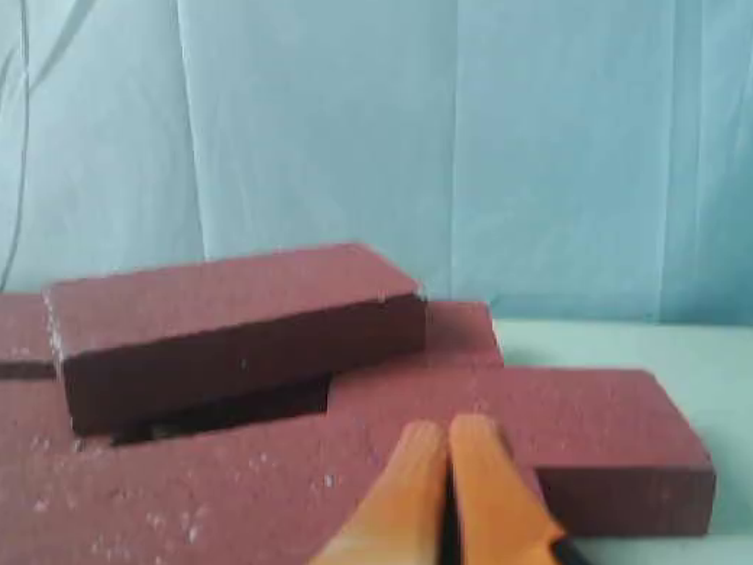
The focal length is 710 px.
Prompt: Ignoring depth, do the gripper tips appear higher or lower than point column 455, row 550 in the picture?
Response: The gripper tips are higher in the picture.

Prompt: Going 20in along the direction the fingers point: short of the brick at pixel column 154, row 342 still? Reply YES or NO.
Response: NO

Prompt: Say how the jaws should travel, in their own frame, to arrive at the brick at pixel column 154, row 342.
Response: Shift 17.3cm left, 10.7cm down and 28.2cm forward.

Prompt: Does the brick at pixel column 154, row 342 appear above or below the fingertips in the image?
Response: The brick at pixel column 154, row 342 appears above the fingertips in the image.

